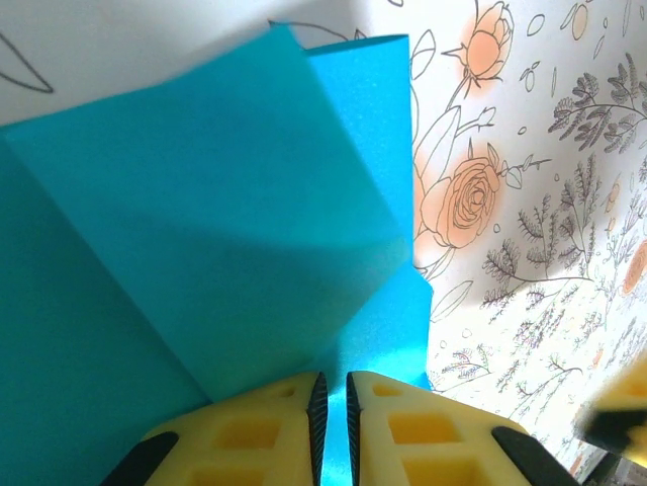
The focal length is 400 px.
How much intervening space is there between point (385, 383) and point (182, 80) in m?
0.07

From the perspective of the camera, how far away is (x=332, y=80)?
65 mm

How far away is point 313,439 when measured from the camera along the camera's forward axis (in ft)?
0.24

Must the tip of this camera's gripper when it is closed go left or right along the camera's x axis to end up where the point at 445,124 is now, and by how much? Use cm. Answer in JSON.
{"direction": "right", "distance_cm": 2.6}

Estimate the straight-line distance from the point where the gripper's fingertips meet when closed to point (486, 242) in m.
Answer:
0.07

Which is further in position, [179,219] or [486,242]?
[486,242]

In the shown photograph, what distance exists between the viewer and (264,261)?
0.225ft

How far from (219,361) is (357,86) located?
5.4 centimetres

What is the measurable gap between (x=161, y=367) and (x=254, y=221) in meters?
0.03

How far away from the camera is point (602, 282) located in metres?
0.22

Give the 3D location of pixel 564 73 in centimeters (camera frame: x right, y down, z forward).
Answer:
(7.4, -5.3, 12.1)

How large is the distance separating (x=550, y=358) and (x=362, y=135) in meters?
0.19

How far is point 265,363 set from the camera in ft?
0.25

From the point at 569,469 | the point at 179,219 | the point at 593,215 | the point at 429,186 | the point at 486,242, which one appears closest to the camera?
the point at 179,219

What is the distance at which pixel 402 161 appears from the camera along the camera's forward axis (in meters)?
0.08

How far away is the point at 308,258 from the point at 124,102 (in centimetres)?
3.9

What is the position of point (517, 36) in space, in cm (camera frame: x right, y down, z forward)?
(4.9, -5.3, 10.0)

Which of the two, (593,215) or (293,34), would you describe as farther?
(593,215)

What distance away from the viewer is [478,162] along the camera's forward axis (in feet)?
0.35

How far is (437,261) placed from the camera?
0.11m

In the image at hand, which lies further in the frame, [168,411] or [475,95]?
[475,95]

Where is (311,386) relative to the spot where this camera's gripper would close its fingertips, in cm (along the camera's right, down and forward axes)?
(-0.5, -0.5, -1.3)

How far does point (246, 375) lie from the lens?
0.245 ft

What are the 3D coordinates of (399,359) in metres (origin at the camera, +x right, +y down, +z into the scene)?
(0.020, 0.031, 0.106)

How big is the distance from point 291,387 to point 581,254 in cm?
16.5

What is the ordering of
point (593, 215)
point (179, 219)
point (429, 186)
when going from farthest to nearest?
point (593, 215) → point (429, 186) → point (179, 219)

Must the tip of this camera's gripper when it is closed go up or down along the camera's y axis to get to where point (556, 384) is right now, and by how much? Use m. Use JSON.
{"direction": "down", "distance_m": 0.046}
